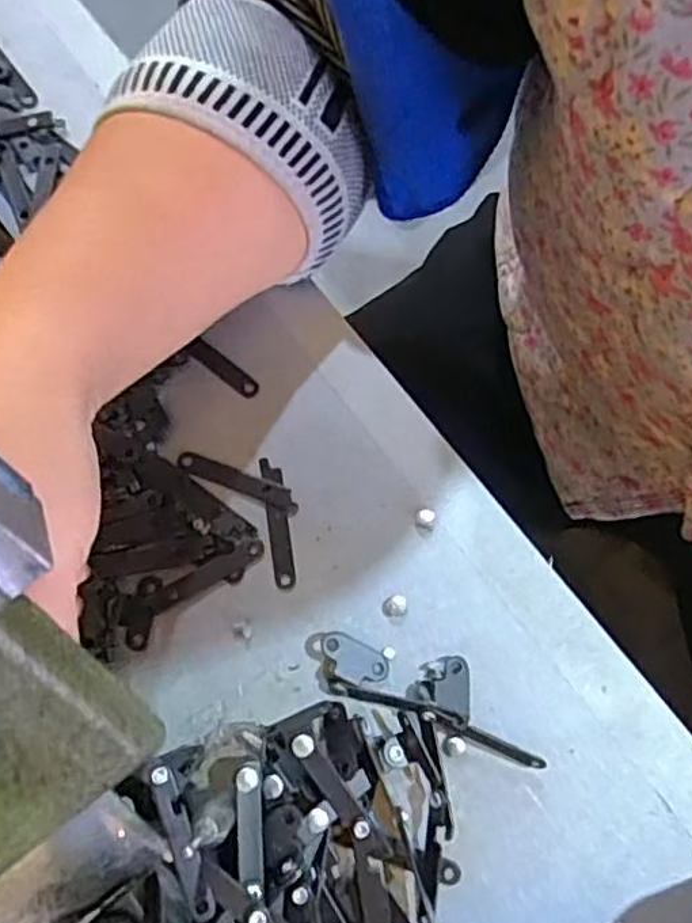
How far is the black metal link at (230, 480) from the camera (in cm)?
32.0
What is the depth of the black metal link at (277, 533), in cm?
31.7
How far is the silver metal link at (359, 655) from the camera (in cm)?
30.3
